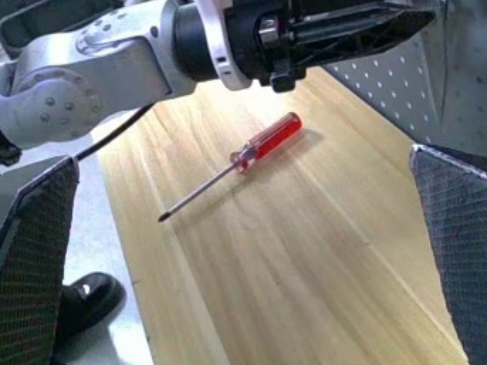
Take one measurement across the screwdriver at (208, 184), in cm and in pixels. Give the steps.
Physical size ≈ 17.5 cm
Edge pixels: (159, 221), (298, 118)
Size in the image = √((298 - 159)² + (221 - 118)²) = 173 px
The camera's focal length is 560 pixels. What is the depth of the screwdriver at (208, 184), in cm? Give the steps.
Depth = focal length × physical size / size in the image = 560 × 17.5 / 173 = 56.6 cm
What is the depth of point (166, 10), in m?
0.348
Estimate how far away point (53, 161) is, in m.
0.097
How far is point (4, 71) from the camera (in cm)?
36.3
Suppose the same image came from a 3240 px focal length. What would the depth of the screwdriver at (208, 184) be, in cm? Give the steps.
Depth = focal length × physical size / size in the image = 3240 × 17.5 / 173 = 327.7 cm
